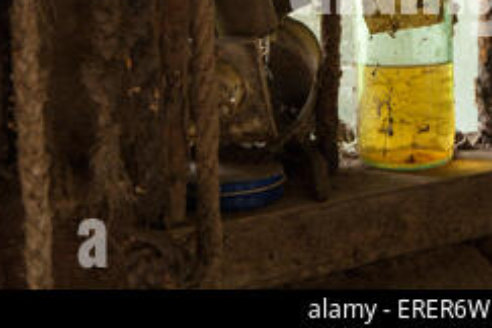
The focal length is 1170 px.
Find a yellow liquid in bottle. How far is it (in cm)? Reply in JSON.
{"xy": [405, 116], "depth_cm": 87.1}
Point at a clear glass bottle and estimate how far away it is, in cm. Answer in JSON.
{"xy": [403, 21], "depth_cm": 87.1}
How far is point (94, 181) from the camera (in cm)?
69.8
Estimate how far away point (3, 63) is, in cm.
69.1
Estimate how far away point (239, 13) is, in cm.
77.6
